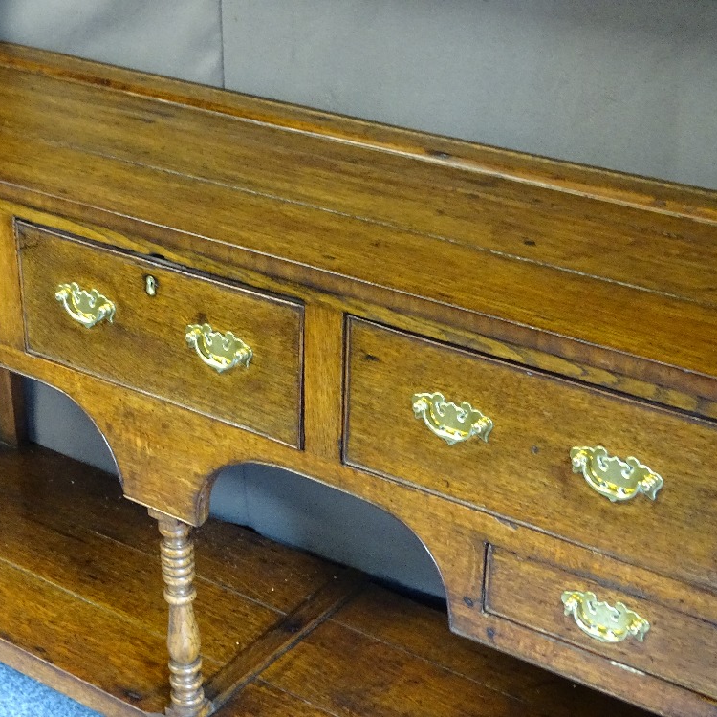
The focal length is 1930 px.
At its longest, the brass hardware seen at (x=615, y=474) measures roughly 10.0 centimetres.
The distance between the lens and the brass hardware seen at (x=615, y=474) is 202.4 centimetres.
